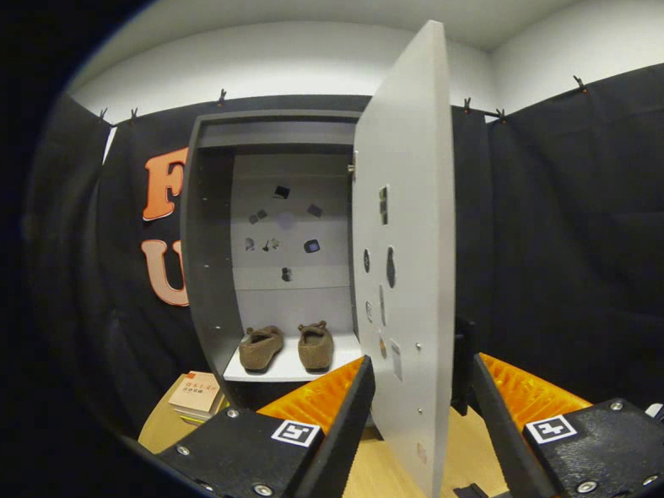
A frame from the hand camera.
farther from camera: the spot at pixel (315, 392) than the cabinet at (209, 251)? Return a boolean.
false

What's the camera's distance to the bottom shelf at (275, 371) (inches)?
21.9 inches

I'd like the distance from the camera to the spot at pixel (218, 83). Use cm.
98.1 centimeters

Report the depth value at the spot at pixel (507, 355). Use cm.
99.5 centimeters

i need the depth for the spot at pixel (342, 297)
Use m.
0.811 meters

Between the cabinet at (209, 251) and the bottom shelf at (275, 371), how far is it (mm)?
332 millimeters

